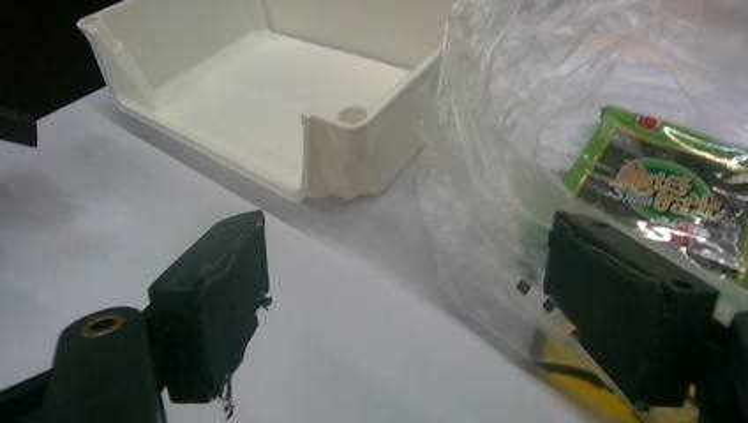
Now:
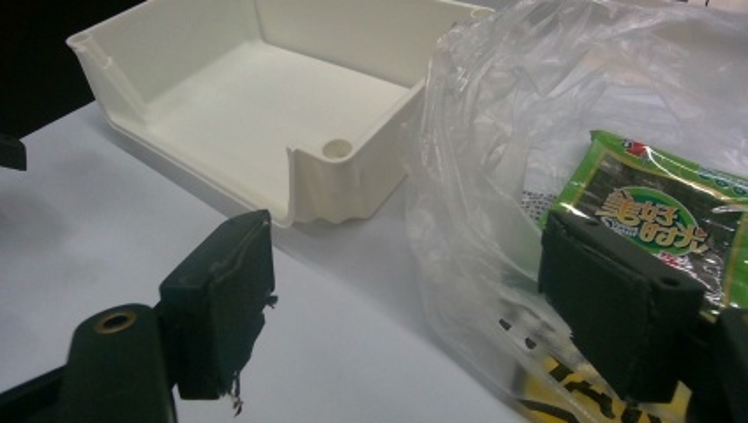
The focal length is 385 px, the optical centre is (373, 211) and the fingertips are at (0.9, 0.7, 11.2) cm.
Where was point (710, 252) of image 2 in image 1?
[725, 220]
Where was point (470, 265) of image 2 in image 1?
[487, 226]
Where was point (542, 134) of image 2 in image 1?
[552, 113]
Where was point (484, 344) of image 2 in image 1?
[501, 310]
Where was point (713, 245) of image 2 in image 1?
[728, 214]
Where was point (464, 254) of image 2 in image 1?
[482, 215]
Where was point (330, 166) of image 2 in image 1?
[345, 132]
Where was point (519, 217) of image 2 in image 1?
[540, 173]
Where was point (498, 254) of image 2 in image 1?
[518, 211]
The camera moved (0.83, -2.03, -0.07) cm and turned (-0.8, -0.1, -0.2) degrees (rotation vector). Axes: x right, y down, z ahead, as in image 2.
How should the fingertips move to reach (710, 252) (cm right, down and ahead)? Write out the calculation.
Same point in image 1: (725, 220)
Lens distortion: small
With the camera's turn undone = (725, 220) rotated by (0.8, 0.1, 0.2) degrees = (726, 216)
Shift in y = 216 - 252 = -36 px
Pixels from centre = 216 - 211 = 5 px
Depth = (focal length * move down - pixels from centre * move ahead) / shift = (385 * (-2.03) - 5 * (-0.07)) / (-36) = (-781.55 - (-0.35)) / (-36) = -781.2 / (-36) = 21.7 cm
Right of the camera ≈ 19.2 cm
Down from the camera ≈ 2.4 cm
From the fingertips = (right, down, depth) - fingertips = (19.2, 2.4, 21.7) - (0.9, 0.7, 11.2) = (18.3, 1.7, 10.5) cm
Between the fingers? no
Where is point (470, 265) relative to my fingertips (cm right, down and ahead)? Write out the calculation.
Same point in image 1: (487, 226)
Lens distortion: small
With the camera's turn undone = (487, 226) rotated by (0.8, 0.1, 0.2) degrees = (488, 221)
Shift in y = 221 - 265 = -44 px
Pixels from centre = 221 - 211 = 10 px
Depth = (focal length * move down - pixels from centre * move ahead) / shift = (385 * (-2.03) - 10 * (-0.07)) / (-44) = (-781.55 - (-0.7)) / (-44) = -780.85 / (-44) = 17.7 cm
Right of the camera = (x - centre x) * depth / focal length = (470 - 373) * 17.7 / 385 = 4.5 cm
Down from the camera = (y - centre y) * depth / focal length = (265 - 211) * 17.7 / 385 = 2.5 cm
From the fingertips = (right, down, depth) - fingertips = (4.5, 2.5, 17.7) - (0.9, 0.7, 11.2) = (3.6, 1.8, 6.5) cm
Between the fingers? no
